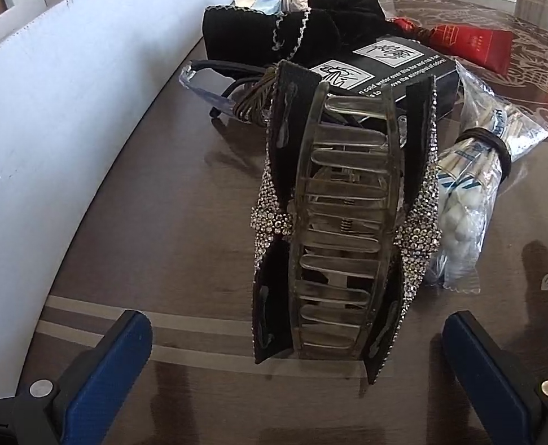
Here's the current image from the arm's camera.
Operator: Is the separation between the white board at (x=21, y=117) and the camera under 200 millimetres?
Robot: yes
Operator: How far into the scene is point (x=420, y=361), counting from the camera in millimetres?
Robot: 105 millimetres
Operator: Of the two, the black box at (x=388, y=71) and point (x=12, y=332), which is closest to the camera?
Robot: point (x=12, y=332)
Operator: Roughly how far is the white board at (x=21, y=117) from the black box at (x=388, y=71) in the actual scene in millimetres?
Robot: 175 millimetres
Operator: Would you say point (x=371, y=334) or point (x=227, y=62) is farther from the camera?
Robot: point (x=227, y=62)
Operator: So how far away from us is point (x=192, y=192) in this picture in millimetres?
Robot: 169 millimetres
Operator: Estimate the camera's range to point (x=244, y=321). Give it in millimetres.
Robot: 124 millimetres
